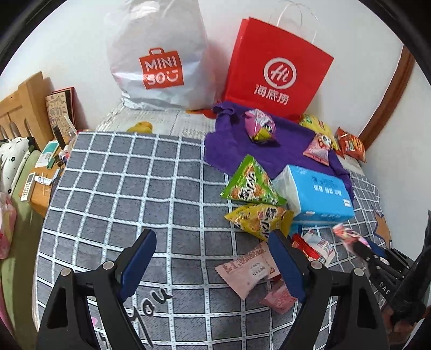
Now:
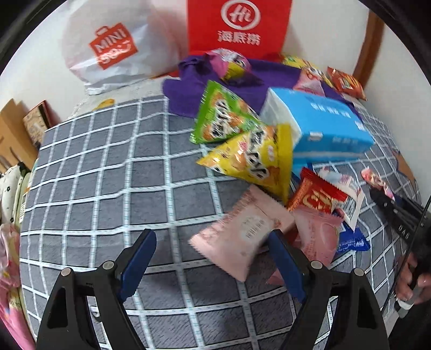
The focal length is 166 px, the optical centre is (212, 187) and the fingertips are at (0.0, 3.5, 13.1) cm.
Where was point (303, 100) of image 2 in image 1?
[309, 180]
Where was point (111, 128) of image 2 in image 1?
[152, 159]
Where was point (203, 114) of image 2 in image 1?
[236, 178]
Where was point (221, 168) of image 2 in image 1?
[242, 226]
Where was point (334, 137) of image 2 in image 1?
[323, 214]
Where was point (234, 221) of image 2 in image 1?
[247, 262]
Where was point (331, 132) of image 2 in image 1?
[321, 210]
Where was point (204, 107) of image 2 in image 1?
[238, 174]
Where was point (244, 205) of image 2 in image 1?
[256, 254]
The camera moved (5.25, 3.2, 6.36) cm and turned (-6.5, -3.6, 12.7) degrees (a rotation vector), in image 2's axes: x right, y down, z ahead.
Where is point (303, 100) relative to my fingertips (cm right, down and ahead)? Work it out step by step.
Match in image 1: (309, 180)
Lens distortion: too large to triangulate
Depth ≈ 15.4 cm
Right of the camera ≈ 10.7 cm
Down from the camera ≈ -10.3 cm
From the fingertips = (right, down, depth) - fingertips = (10.7, -10.3, 15.4) - (0.0, 3.5, 13.1) = (10.7, -13.8, 2.3) cm
Between the fingers? no
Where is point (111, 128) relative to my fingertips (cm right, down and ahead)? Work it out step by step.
Match in image 1: (152, 159)
Lens distortion: too large to triangulate
Depth ≈ 19.9 cm
Right of the camera ≈ -14.7 cm
Down from the camera ≈ -8.6 cm
From the fingertips = (right, down, depth) - fingertips = (-14.7, -8.6, 19.9) - (0.0, 3.5, 13.1) = (-14.7, -12.1, 6.8) cm
Between the fingers? no
